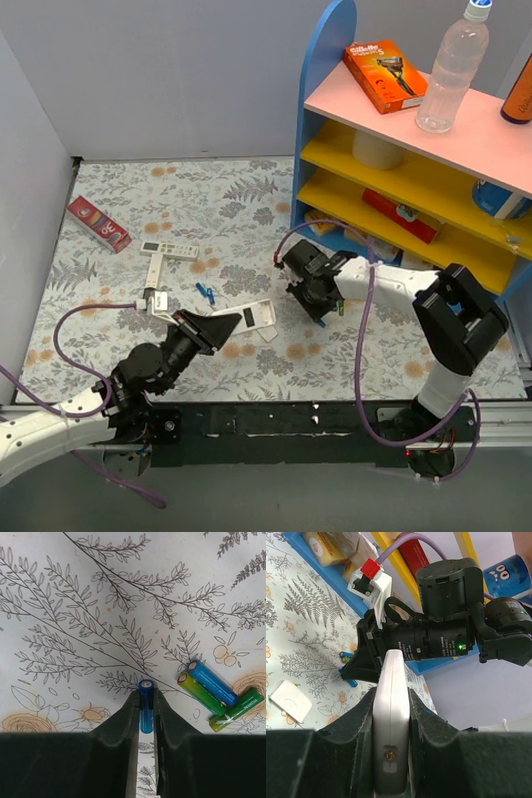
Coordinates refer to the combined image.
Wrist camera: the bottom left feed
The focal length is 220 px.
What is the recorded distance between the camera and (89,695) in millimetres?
153

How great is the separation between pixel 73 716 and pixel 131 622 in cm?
8.5

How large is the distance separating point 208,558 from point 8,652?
0.125 metres

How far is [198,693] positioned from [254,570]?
0.077 meters

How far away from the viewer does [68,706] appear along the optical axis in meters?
0.159

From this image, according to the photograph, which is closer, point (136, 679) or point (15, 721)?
point (136, 679)

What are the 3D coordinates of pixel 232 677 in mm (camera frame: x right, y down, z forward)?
(68, 9, 144)

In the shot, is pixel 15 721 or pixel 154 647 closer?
pixel 154 647

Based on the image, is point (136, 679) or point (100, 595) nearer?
point (100, 595)

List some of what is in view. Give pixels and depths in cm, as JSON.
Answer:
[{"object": "pinched blue battery", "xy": [146, 712], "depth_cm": 14.9}]

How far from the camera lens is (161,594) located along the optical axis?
11.5cm

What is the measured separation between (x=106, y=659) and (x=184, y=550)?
7.4 centimetres

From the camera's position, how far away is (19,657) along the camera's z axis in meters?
0.138

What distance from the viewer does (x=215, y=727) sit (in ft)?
0.518

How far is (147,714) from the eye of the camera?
150 mm

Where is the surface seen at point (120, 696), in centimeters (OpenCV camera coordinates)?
(-0.9, 2.2, 15.4)

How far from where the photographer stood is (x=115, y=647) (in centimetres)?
13.3

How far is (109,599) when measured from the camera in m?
0.118
